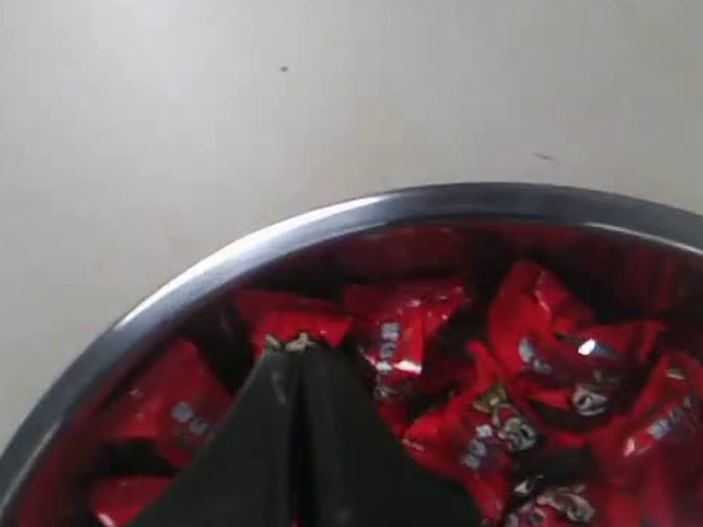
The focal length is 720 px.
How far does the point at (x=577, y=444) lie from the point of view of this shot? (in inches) The range from the camera to the point at (x=577, y=444) is 6.2 inches.
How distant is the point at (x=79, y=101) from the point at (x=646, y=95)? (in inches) The distance of the point at (x=646, y=95) from the point at (x=79, y=101) is about 6.4 inches.
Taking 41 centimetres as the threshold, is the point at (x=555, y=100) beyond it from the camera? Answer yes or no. No.
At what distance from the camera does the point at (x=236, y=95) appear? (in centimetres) In this image, the depth of the point at (x=236, y=95) is roughly 20.8 centimetres.
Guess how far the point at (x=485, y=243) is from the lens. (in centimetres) The camera sees the point at (x=485, y=243) at a depth of 15.9 centimetres.
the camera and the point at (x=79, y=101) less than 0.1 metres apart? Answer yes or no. No.
